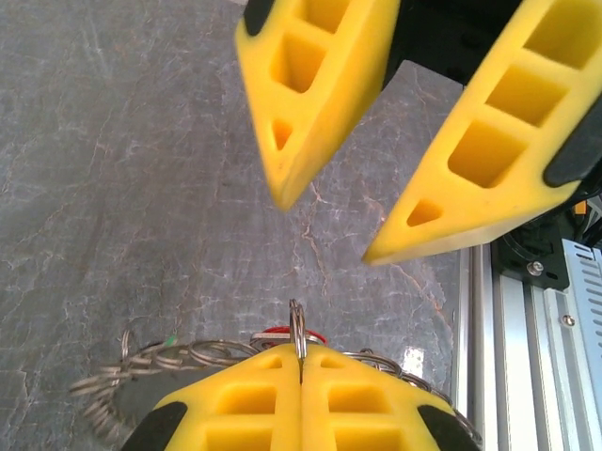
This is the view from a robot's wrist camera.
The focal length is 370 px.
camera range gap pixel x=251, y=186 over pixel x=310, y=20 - 27.8 cm
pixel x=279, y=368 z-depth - 7.8 cm
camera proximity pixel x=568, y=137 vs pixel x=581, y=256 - Pixel x=568, y=137
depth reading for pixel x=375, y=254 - 7.7 cm
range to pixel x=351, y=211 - 36.0 cm
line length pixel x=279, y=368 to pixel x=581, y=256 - 41.6 cm
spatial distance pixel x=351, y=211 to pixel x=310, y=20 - 28.5 cm
